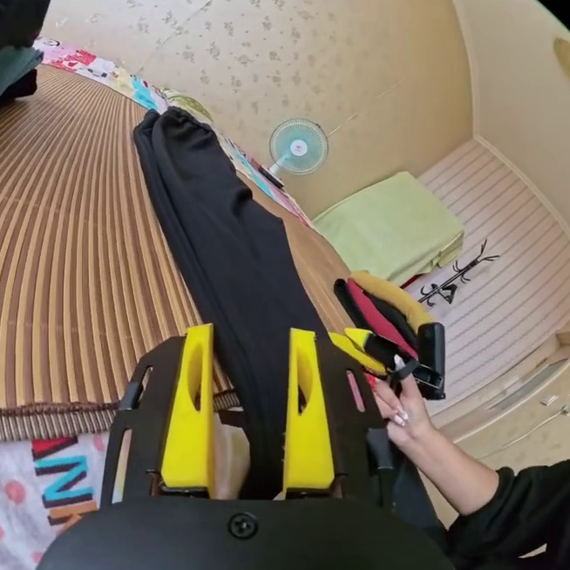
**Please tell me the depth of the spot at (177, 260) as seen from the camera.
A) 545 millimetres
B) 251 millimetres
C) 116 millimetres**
B) 251 millimetres

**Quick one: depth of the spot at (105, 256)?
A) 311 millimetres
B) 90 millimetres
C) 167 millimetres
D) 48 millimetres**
C) 167 millimetres

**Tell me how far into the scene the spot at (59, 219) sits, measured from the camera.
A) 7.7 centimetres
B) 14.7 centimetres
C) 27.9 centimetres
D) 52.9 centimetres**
B) 14.7 centimetres

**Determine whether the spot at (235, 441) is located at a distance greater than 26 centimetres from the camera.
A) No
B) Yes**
A) No

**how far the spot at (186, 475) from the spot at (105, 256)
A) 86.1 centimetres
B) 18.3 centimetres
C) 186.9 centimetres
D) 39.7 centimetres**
B) 18.3 centimetres

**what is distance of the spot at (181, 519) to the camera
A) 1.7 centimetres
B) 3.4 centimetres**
B) 3.4 centimetres

